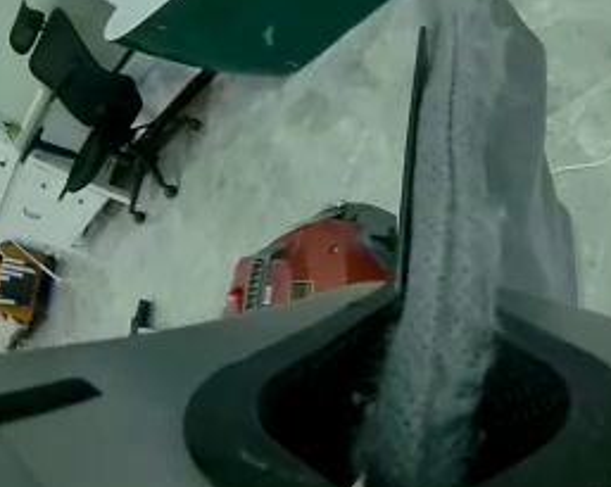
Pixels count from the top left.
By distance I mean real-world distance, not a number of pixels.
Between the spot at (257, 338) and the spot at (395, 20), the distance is 1.3 m.
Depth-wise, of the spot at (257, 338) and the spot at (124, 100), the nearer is the spot at (257, 338).
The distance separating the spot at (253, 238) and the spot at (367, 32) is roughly 0.8 m.
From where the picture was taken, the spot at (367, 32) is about 1.1 m away.
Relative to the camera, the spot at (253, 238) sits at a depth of 1.3 m.
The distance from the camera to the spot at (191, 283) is 1.6 m.
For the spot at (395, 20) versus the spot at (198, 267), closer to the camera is the spot at (395, 20).
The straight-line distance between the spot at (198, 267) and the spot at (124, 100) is 1.0 m.
